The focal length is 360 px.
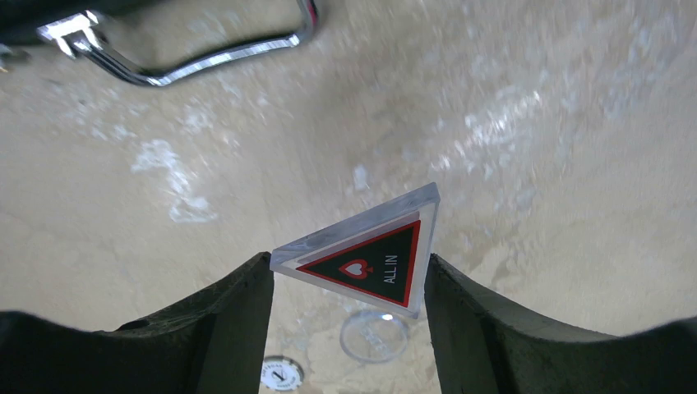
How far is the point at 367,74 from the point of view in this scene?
186mm

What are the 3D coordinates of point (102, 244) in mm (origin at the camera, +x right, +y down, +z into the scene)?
(-177, 30, 247)

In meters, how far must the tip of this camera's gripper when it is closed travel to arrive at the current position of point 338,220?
0.080

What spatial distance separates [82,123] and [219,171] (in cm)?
8.4

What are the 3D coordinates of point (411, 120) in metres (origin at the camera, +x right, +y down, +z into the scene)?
(0.031, -0.045, 0.195)

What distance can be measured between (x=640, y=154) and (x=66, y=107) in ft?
1.071

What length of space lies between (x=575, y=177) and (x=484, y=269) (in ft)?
0.257

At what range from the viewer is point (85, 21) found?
15.2cm

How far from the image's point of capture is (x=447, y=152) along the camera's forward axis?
0.202 m

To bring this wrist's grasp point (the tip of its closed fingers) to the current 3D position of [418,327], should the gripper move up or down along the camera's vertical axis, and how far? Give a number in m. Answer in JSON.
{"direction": "down", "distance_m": 0.065}

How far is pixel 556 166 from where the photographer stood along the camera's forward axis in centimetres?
20.0

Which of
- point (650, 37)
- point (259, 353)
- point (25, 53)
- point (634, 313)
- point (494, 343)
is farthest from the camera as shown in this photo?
point (634, 313)

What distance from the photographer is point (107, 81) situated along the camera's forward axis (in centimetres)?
19.7

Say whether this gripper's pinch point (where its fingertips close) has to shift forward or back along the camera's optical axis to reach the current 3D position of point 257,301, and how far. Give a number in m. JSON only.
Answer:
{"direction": "back", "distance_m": 0.033}

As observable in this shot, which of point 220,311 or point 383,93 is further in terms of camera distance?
point 383,93

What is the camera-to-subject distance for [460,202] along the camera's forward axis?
21.5 centimetres

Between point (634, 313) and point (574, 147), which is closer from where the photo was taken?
point (574, 147)

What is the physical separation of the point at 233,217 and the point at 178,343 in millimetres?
173

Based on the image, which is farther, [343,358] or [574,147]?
[343,358]

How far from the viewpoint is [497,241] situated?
0.738ft

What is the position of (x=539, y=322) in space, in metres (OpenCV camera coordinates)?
(0.040, 0.026, 0.076)

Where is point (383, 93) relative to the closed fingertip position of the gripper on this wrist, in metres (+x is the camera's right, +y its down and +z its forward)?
(0.017, -0.084, 0.042)

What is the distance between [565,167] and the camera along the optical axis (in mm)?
200

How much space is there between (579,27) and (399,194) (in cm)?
12.2

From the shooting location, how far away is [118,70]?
17.6 centimetres

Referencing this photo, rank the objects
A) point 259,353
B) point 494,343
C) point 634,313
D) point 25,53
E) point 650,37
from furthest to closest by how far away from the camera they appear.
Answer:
point 634,313 → point 25,53 → point 650,37 → point 259,353 → point 494,343

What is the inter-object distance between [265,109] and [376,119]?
0.062m
